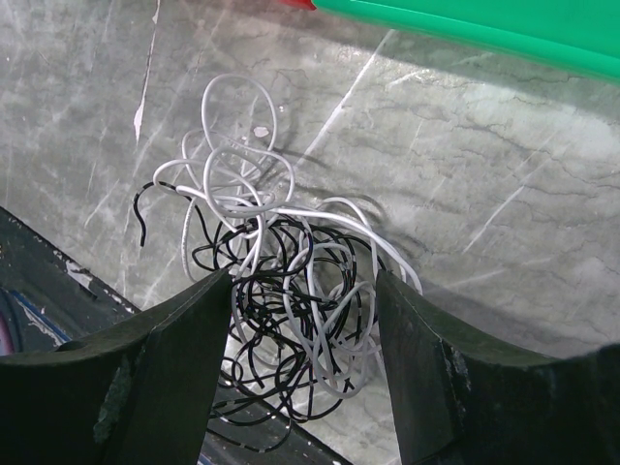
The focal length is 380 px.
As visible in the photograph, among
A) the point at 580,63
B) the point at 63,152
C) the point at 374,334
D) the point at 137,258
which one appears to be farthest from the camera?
the point at 63,152

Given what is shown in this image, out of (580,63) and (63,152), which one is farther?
(63,152)

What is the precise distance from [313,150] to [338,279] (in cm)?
5.9

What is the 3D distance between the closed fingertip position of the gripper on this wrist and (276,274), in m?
0.015

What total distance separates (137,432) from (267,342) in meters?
0.127

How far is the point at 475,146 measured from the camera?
0.139m

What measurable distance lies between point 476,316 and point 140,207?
7.64 inches

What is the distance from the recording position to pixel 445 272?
5.91 inches

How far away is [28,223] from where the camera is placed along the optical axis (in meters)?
0.296

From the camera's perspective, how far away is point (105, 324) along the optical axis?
0.866 feet

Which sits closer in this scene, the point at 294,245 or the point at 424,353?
the point at 424,353

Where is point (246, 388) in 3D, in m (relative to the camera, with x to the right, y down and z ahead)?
(-0.039, 0.087, 0.209)

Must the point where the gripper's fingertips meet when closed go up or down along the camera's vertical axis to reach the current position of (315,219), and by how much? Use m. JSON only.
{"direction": "up", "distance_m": 0.024}

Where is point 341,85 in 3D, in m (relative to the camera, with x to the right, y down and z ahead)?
(0.010, -0.061, 0.160)

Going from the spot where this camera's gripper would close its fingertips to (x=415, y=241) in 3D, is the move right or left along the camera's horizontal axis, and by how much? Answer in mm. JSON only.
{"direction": "right", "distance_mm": 45}

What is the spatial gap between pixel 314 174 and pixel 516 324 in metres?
0.101

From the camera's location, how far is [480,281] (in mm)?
144

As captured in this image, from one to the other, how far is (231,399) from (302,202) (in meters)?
0.124

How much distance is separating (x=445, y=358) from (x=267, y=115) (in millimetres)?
142

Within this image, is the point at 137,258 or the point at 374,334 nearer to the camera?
the point at 374,334

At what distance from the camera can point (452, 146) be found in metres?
0.142

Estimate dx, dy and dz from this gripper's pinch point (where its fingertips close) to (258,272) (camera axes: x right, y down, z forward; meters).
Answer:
(-0.021, 0.000, 0.016)

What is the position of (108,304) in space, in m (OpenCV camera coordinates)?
(-0.144, 0.051, 0.259)

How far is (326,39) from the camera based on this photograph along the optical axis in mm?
160

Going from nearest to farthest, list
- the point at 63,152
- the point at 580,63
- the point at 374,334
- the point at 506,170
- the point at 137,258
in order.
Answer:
the point at 580,63 < the point at 506,170 < the point at 374,334 < the point at 137,258 < the point at 63,152

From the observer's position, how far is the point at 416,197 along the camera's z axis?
151 millimetres

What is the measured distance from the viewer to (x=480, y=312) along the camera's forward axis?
146 mm
